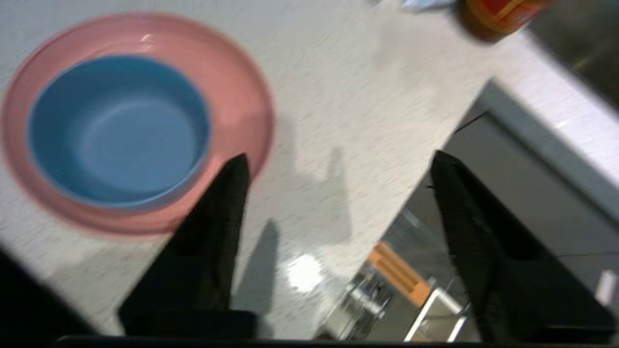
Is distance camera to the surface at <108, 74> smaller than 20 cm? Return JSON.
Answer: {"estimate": false}
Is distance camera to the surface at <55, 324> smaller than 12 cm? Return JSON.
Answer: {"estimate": false}
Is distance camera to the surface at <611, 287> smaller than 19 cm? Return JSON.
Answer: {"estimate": false}
